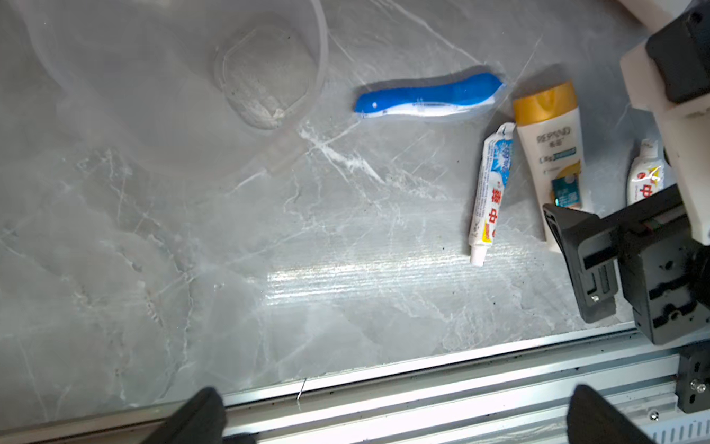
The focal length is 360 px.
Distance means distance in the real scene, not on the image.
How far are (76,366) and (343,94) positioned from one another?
0.870 feet

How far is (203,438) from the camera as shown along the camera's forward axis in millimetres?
91

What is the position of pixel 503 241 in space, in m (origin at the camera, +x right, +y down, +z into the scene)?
(0.123, 0.015, 0.282)

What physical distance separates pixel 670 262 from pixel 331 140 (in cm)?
20.8

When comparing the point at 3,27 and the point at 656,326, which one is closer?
the point at 656,326

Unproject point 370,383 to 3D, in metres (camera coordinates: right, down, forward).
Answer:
(0.015, 0.129, 0.313)

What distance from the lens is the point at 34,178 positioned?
0.25 metres

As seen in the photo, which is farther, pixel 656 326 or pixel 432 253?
pixel 432 253

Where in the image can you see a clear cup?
(81,73)

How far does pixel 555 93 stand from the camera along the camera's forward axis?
0.23 metres

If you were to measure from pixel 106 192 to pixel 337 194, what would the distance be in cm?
15.0

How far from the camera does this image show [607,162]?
0.27m

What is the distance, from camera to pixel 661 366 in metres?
0.33

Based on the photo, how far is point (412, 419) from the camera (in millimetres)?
323

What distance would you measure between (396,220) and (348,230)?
0.122ft

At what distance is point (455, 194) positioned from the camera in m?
0.27

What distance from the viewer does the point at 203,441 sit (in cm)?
9.1

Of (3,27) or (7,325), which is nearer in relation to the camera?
(3,27)
